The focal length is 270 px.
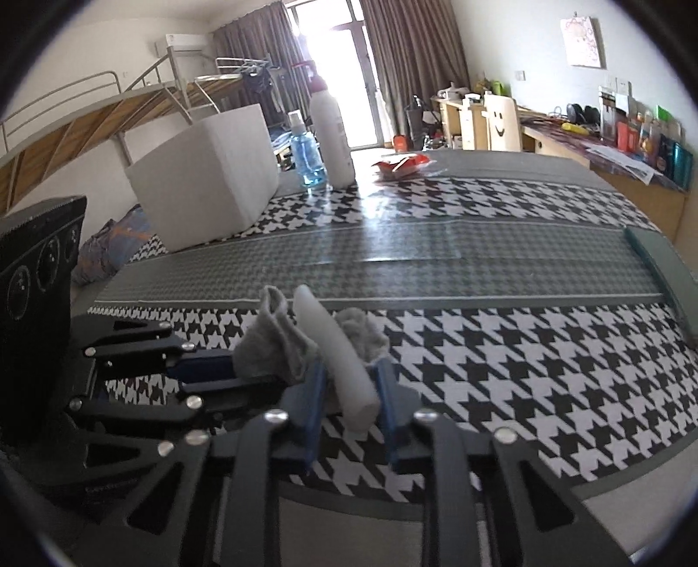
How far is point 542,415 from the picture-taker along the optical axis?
0.098 meters

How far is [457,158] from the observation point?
381 millimetres

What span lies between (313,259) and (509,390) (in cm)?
18.8

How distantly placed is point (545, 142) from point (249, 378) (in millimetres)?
920

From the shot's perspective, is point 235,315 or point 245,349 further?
point 235,315

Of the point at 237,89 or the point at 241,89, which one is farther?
the point at 241,89

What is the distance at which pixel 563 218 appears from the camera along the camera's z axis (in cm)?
21.0

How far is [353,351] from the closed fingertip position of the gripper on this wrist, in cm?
1.4

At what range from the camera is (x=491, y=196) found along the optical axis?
26.5cm

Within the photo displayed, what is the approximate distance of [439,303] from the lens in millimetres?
169

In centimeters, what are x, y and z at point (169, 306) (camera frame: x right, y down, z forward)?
(-19.5, 1.0, 24.2)

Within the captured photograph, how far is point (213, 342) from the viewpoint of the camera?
18.7 centimetres

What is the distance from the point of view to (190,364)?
0.117m

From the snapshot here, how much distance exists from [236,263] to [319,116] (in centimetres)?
21.8

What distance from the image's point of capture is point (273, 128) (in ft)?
9.942

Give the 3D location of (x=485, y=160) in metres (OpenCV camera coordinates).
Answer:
(0.227, -0.228, 0.362)

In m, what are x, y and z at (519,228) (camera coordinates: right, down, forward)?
(0.161, -0.065, 0.210)

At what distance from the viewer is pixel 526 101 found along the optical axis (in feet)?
4.139

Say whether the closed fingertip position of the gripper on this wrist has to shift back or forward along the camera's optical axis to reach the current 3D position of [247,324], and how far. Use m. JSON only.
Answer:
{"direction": "forward", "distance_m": 0.064}

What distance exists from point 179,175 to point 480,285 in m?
0.352

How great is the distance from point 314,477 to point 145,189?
39.6 centimetres

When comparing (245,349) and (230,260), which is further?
(230,260)

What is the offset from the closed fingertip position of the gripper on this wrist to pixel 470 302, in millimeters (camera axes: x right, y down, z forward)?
(78, -33, 34)

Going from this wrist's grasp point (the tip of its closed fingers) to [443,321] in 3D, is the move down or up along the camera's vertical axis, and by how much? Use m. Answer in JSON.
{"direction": "up", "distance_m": 0.022}

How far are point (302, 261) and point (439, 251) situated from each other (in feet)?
0.397

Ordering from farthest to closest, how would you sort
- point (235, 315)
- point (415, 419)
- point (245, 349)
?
point (235, 315)
point (245, 349)
point (415, 419)

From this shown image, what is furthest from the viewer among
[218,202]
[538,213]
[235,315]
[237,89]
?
[237,89]
